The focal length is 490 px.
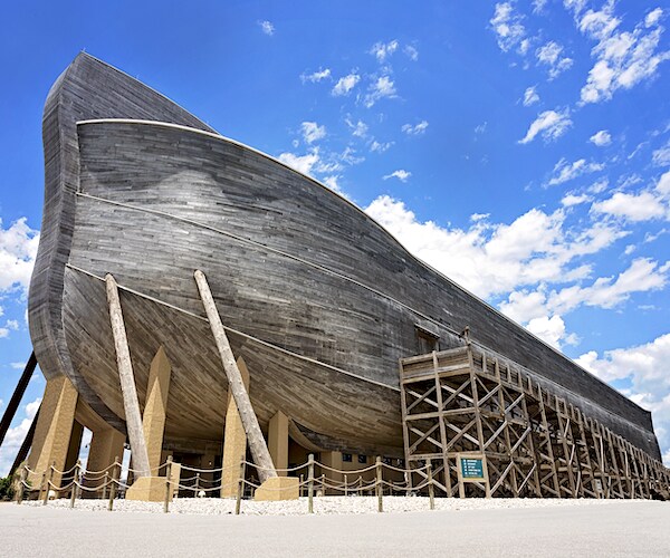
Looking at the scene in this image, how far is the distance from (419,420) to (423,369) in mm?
2168

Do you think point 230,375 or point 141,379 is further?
point 141,379

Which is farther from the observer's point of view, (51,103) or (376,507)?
(51,103)

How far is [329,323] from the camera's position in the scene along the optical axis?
1708 centimetres

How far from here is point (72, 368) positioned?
15.5 metres

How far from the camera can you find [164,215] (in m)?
15.4

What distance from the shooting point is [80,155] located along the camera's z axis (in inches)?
626

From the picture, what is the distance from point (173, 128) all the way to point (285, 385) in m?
9.29

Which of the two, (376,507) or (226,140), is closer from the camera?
(376,507)

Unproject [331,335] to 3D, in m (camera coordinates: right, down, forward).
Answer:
(-0.14, 1.96, 17.03)

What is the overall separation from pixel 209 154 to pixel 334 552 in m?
15.1

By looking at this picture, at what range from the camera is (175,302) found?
14.7 metres

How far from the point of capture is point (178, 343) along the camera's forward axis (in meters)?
15.0

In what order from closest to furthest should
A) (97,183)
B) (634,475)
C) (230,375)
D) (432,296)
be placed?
1. (230,375)
2. (97,183)
3. (432,296)
4. (634,475)

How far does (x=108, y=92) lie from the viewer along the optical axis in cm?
1786

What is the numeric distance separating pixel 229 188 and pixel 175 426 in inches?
353

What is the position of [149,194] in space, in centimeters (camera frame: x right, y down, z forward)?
(-594, -269, 1570)

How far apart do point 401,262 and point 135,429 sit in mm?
12671

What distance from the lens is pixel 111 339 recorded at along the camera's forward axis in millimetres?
15109

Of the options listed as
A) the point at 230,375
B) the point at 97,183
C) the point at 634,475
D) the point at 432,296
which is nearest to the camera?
the point at 230,375

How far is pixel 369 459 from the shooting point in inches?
814

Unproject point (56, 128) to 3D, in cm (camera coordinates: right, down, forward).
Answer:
(-910, -491, 1605)

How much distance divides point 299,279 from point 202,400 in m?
5.17
